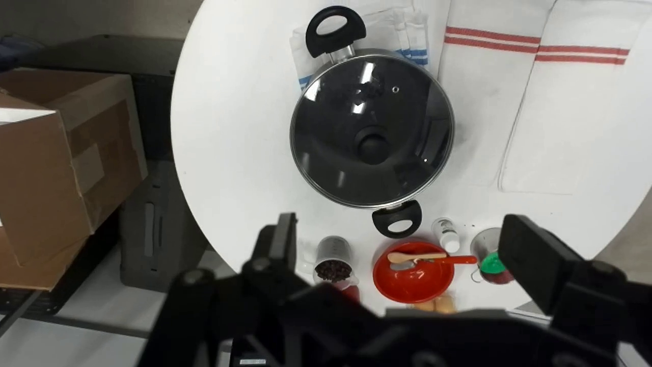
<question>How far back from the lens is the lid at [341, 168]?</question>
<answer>Approx. 60 centimetres</answer>
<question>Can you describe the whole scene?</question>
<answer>A black pot with a glass lid sits on a white table, with striped cloths beside and partly under it. Below the pot are a red bowl with utensils across it and several small containers. A cardboard box and dark cases are off to the left, and the dark gripper covers part of the bottom of the view.</answer>
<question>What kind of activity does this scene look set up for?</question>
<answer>A cooking or kitchen task</answer>
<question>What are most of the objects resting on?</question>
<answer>A white, rounded table</answer>
